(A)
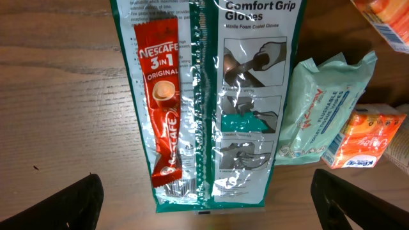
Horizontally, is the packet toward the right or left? Right
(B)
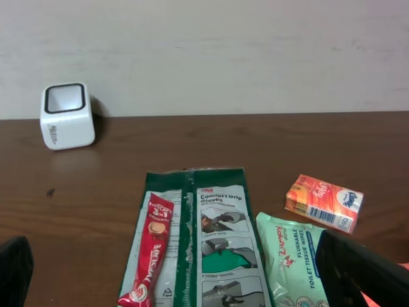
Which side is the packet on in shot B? Left
